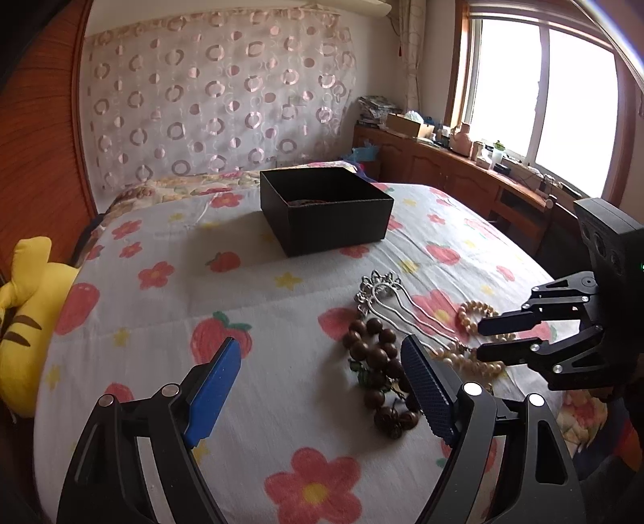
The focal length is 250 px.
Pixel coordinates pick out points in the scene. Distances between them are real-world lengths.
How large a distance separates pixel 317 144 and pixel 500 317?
7.248 feet

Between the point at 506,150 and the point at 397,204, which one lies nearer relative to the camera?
the point at 397,204

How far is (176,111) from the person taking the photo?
1.350 m

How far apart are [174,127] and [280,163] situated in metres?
0.999

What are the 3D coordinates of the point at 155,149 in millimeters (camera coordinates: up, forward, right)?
(988, 1454, -1314)

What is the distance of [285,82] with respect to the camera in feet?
5.123

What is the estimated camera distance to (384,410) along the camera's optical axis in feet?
0.424

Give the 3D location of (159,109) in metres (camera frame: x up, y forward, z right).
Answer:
(1.254, 1.267, -1.236)

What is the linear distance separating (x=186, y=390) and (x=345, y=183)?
0.333 meters

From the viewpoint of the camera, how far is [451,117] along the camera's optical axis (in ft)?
4.996

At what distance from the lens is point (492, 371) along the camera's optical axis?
15.9 cm

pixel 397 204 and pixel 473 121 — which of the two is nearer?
pixel 397 204

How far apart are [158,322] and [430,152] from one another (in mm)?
1762

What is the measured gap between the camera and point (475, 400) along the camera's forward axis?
0.061 meters

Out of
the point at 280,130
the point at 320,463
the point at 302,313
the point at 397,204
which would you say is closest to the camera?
the point at 320,463

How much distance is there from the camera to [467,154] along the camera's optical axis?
1390 mm

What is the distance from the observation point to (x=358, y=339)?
0.169 meters

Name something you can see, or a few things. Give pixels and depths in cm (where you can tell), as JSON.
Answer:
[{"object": "pearl necklace", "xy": [470, 354]}, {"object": "yellow plush toy", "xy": [24, 323]}, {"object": "cluttered wooden counter", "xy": [463, 161], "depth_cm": 122.0}, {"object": "brown wooden bead bracelet", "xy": [378, 358]}, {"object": "open black box", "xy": [325, 208], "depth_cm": 23.7}]
